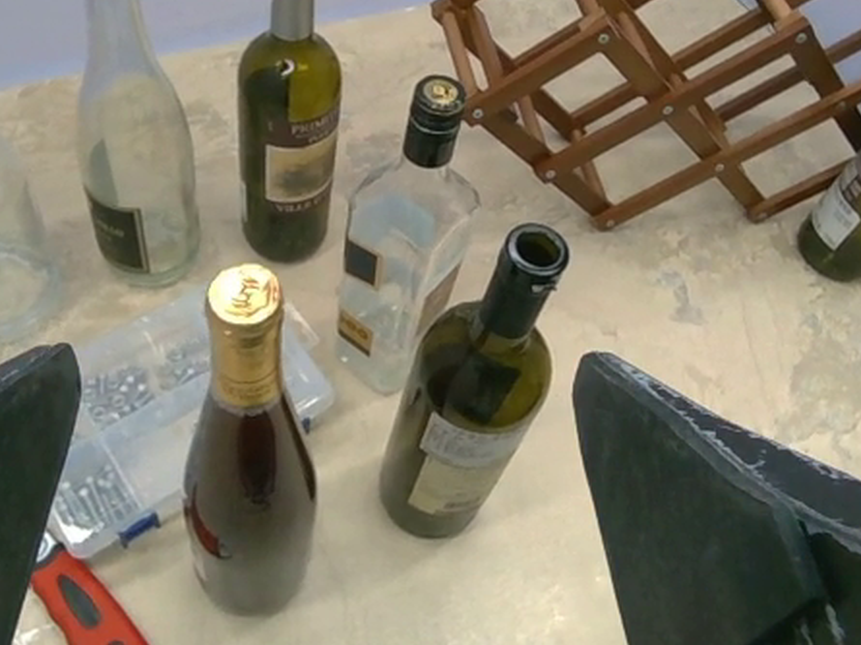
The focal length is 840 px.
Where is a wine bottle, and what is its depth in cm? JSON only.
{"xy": [291, 74], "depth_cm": 56.1}
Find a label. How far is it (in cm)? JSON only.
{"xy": [118, 223], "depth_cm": 61.1}
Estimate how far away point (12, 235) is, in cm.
58.7
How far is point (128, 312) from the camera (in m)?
0.665
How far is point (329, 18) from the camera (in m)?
0.924
